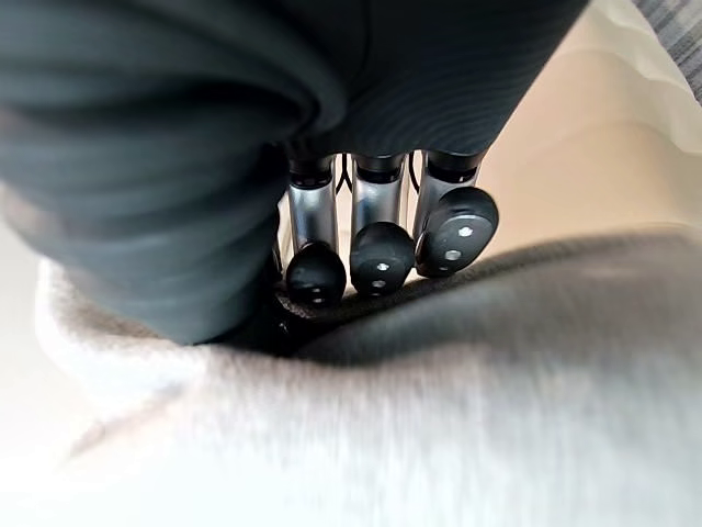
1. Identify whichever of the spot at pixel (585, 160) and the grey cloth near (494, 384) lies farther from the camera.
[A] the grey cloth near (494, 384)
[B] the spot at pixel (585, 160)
[B]
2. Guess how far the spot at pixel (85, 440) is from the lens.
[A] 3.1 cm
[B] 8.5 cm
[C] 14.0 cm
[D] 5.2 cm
[B]
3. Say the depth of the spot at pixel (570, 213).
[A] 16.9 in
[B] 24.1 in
[A]
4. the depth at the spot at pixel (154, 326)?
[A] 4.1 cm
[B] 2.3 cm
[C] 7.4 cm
[C]
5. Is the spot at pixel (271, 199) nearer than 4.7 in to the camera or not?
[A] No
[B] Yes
[B]
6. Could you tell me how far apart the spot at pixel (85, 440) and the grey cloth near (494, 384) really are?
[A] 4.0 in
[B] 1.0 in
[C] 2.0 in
[A]
